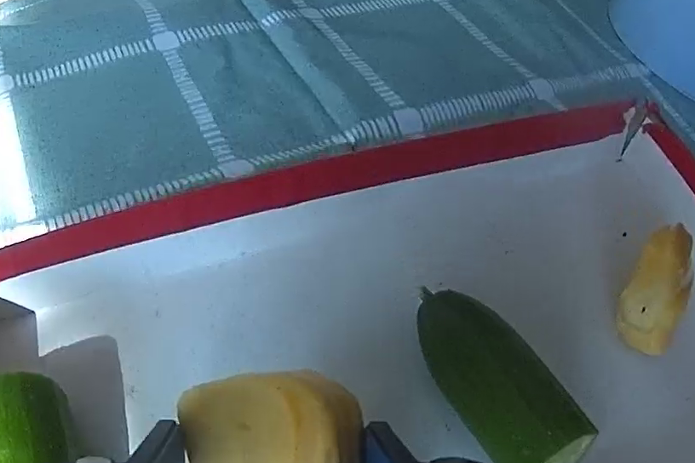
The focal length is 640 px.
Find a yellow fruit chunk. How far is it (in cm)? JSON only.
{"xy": [271, 452], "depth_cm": 13.4}
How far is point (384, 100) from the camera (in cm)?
29.8
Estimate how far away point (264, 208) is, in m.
0.232
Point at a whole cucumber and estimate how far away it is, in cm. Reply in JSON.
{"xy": [11, 435], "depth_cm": 16.8}
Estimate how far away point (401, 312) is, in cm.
22.9
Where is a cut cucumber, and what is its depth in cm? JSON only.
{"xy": [501, 401], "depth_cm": 18.4}
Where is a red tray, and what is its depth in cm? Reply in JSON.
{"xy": [279, 188], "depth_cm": 23.0}
